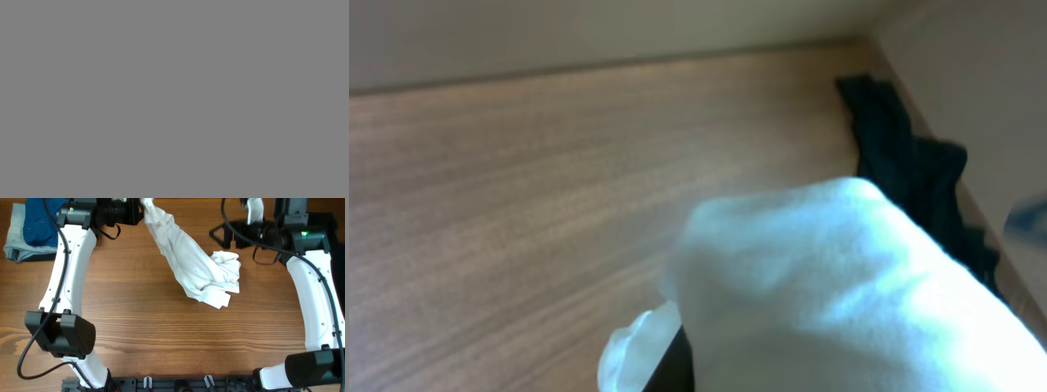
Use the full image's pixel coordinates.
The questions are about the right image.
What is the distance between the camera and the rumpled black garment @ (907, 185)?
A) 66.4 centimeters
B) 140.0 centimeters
A
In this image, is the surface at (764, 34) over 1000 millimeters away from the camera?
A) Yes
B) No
B
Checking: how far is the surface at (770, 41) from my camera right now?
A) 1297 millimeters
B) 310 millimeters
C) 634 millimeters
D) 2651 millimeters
C
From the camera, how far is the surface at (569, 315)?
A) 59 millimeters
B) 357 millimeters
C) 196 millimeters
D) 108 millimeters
B
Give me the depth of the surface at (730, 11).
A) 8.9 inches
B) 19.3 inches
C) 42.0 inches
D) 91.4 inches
B
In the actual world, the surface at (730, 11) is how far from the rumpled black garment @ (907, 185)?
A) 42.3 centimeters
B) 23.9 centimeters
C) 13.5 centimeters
A
